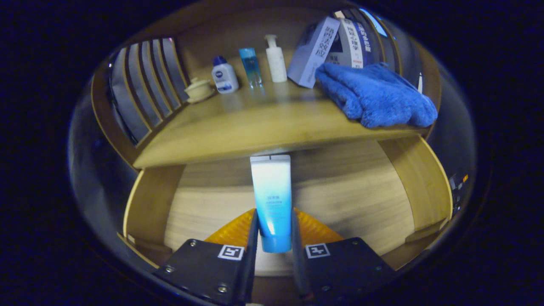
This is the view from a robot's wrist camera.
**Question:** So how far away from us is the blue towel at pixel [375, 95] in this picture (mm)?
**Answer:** 110 mm

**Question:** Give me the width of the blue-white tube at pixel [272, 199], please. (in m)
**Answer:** 0.038 m

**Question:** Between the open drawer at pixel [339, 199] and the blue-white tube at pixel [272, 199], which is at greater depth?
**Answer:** the open drawer

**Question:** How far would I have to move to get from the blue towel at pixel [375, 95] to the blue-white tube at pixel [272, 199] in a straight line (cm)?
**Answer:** 17.8 cm

